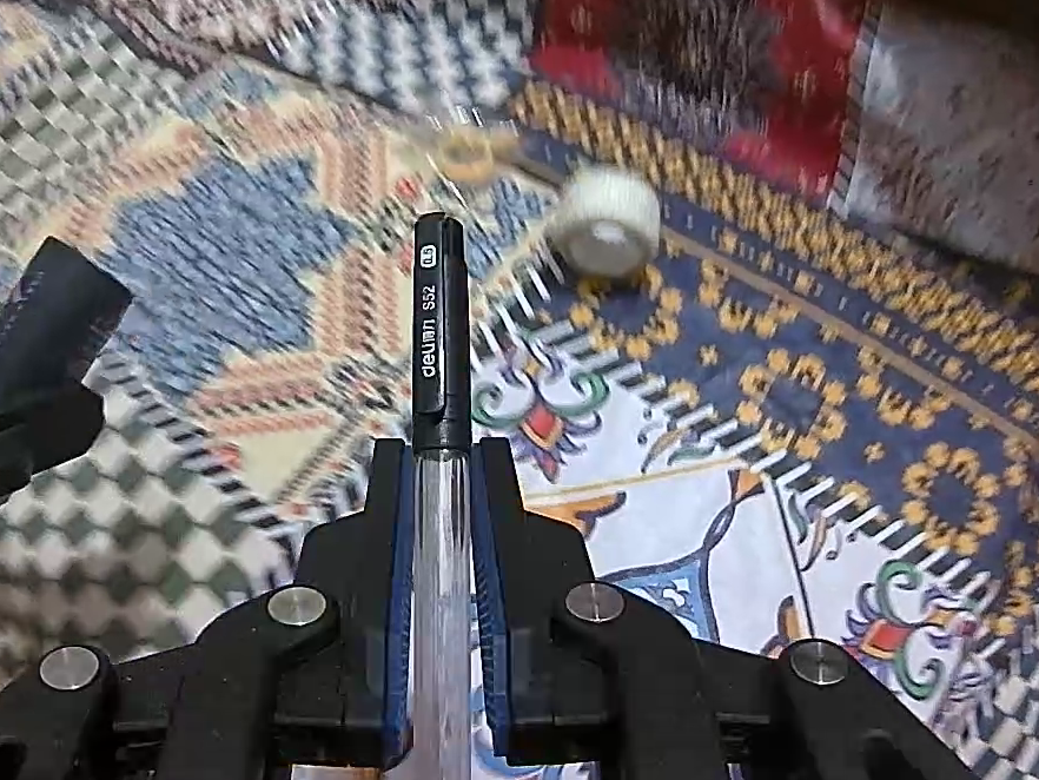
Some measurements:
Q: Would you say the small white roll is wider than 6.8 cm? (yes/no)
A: No
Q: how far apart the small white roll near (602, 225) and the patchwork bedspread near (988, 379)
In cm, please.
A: 16.9 cm
